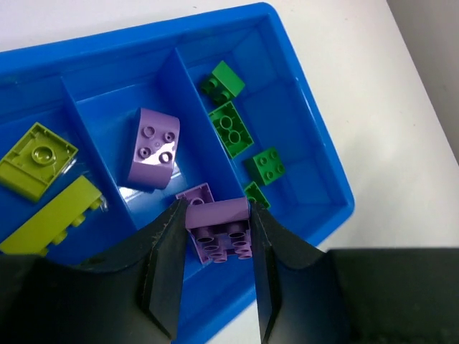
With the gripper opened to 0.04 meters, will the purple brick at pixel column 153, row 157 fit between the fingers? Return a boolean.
true
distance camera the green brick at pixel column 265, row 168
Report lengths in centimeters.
28.4 centimeters
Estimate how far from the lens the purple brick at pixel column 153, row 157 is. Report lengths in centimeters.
21.1 centimeters
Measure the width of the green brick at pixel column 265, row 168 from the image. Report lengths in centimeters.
3.5 centimeters
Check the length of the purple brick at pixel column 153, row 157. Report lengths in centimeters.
5.8 centimeters
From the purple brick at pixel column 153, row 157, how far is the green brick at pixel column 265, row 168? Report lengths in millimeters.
118 millimeters
